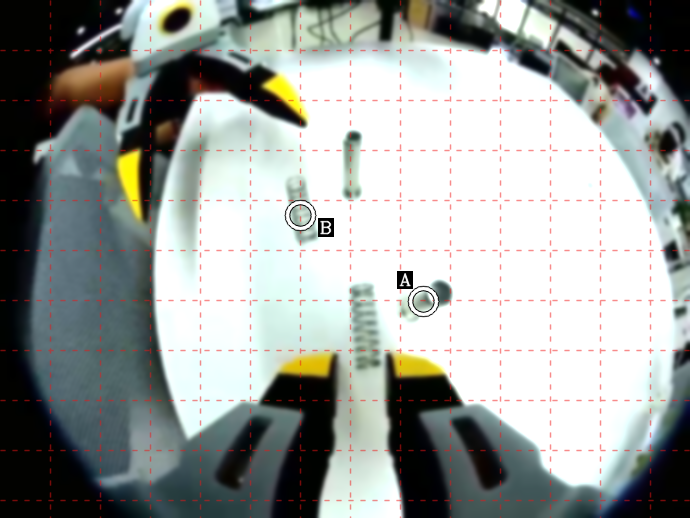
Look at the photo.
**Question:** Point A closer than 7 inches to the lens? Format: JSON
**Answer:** {"result": true}

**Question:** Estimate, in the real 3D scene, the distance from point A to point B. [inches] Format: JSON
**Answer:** {"result_in": 4}

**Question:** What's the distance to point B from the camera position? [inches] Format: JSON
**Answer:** {"result_in": 6}

